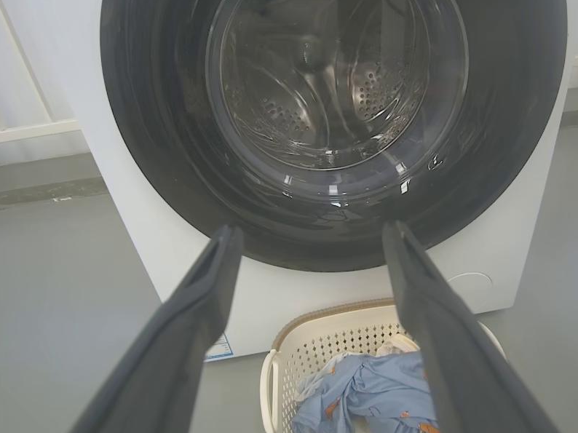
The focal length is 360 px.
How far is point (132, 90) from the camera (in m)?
0.360
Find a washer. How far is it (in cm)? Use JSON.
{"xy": [311, 62], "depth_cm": 43.7}
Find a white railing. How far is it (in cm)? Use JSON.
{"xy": [4, 132], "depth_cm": 104.1}
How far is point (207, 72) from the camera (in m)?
0.388
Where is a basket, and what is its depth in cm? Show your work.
Location: (350, 327)
Opposite edges: (260, 409), (377, 300)
Size in pixels = sqrt((377 - 260)**2 + (409 - 300)**2) = 160 px
Real size ~ 21.7 cm
Distance from the camera = focal length * real size / size in pixels = 360 * 21.7 / 160 = 48.8 cm
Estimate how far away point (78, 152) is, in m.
1.195
